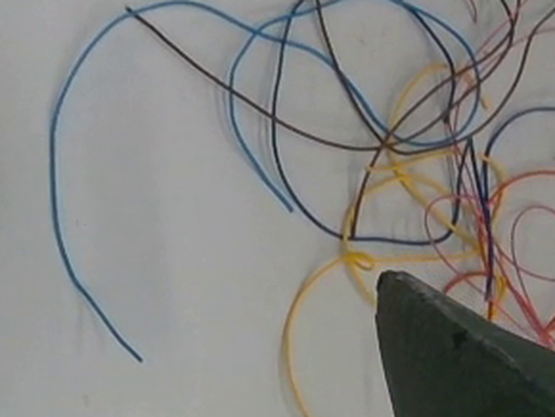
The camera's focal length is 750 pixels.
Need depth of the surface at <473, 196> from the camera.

39.7 centimetres

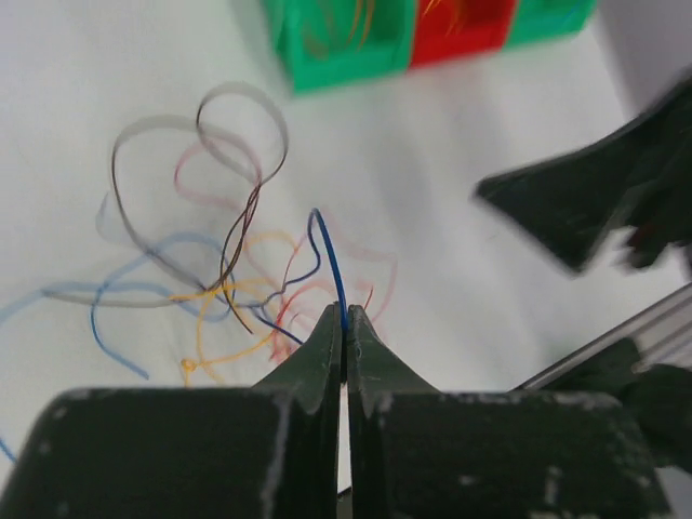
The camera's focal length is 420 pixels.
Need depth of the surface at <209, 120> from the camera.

39.1 centimetres

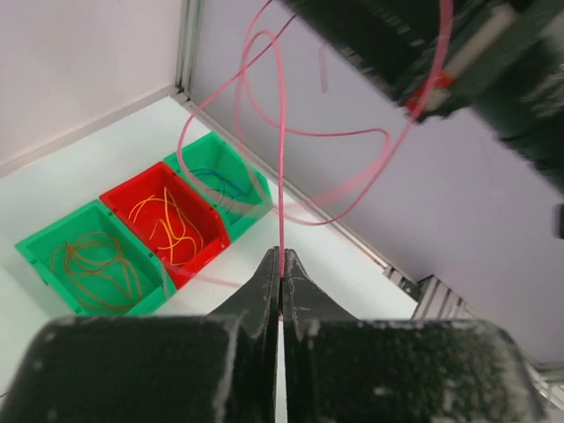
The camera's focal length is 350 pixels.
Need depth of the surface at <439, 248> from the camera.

69.5 centimetres

